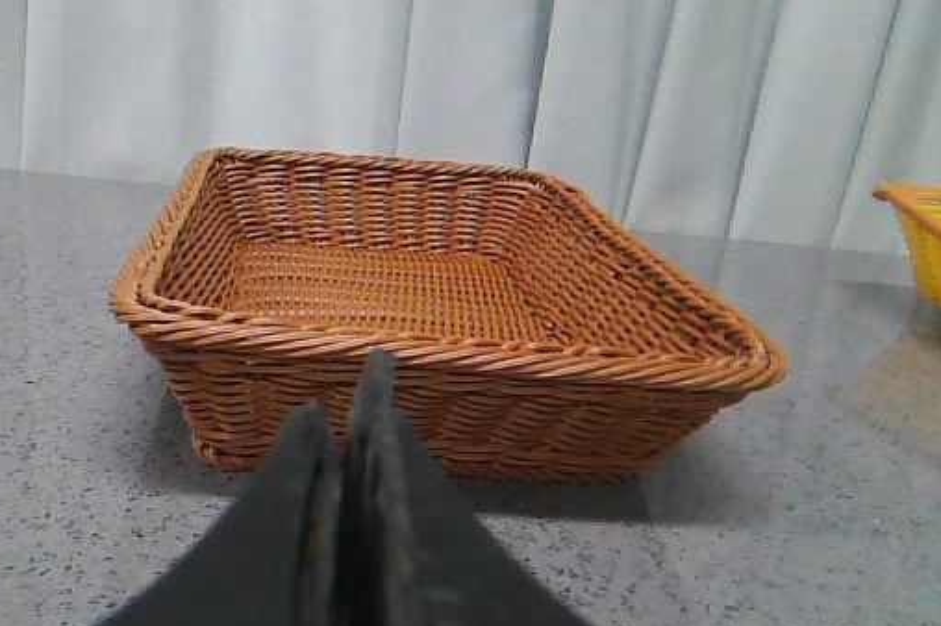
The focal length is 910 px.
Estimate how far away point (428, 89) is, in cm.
76.6
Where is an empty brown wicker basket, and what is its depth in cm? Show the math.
Pixel: (449, 404)
Edges: (111, 304), (757, 327)
Apparent span = sqrt((757 - 111)^2 + (327 - 304)^2) = 646 px
Actual span ≈ 24.2 cm
Depth = focal length * actual span / apparent span = 910 * 24.2 / 646 = 34.1 cm
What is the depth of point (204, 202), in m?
0.508
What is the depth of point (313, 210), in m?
0.609
